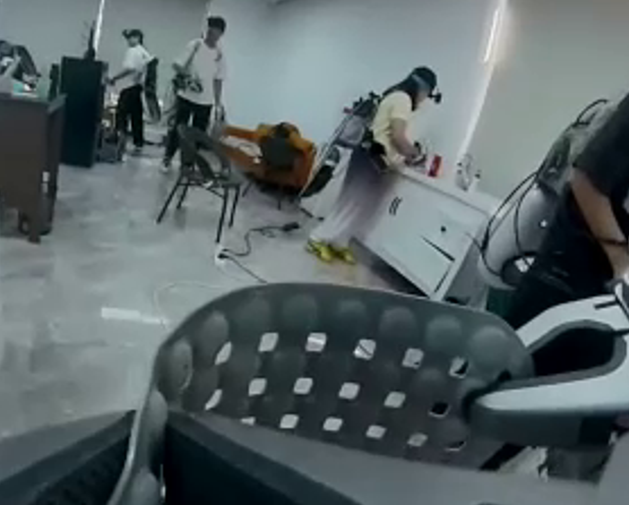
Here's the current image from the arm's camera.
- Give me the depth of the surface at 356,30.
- The depth of the surface at 356,30 is 3.61 m.
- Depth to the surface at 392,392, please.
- Along the camera's viewing axis, the surface at 392,392 is 0.19 m out.
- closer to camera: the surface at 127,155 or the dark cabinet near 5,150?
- Comparing the surface at 127,155 with the dark cabinet near 5,150, the nearer to the camera is the dark cabinet near 5,150.
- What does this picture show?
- It shows a tilted view of a room with a shiny tiled floor, several people standing near furniture, and a grey chair back with holes in it close to the camera.
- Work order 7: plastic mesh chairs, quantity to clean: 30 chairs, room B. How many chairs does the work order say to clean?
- The work order says to clean 30 chairs.
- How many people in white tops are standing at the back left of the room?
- There are two people in white tops there.
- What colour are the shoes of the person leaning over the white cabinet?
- The shoes are yellow.
